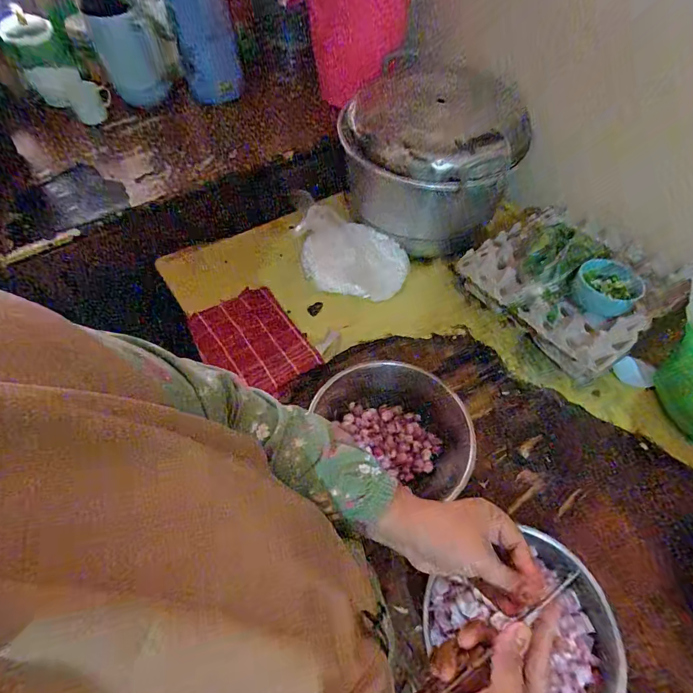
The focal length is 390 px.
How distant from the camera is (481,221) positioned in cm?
84.5

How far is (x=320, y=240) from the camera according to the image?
80.0 cm

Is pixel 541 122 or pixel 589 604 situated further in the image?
pixel 541 122

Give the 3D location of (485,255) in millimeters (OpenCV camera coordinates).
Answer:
(273, -179, 774)

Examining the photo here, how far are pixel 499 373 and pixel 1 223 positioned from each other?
3.158 ft

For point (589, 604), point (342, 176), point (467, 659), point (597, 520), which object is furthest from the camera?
point (342, 176)

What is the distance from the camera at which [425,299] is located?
859mm

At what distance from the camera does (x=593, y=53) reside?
2.123 ft

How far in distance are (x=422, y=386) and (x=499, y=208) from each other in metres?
0.45

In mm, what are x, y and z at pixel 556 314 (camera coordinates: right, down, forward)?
(367, -55, 688)

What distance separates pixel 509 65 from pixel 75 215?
0.82m

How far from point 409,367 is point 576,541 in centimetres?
34.0

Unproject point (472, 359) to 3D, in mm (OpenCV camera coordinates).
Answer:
(239, 25, 747)

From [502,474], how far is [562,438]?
142 mm

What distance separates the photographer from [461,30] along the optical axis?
552 millimetres

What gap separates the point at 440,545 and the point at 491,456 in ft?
1.08

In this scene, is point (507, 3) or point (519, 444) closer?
point (507, 3)

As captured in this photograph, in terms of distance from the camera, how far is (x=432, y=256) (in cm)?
89.0

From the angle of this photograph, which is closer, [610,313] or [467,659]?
[467,659]

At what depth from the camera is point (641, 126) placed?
746 millimetres

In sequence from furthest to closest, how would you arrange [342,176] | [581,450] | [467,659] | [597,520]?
[342,176] → [581,450] → [597,520] → [467,659]

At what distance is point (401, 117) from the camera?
660 mm

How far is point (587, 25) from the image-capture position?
0.61 meters
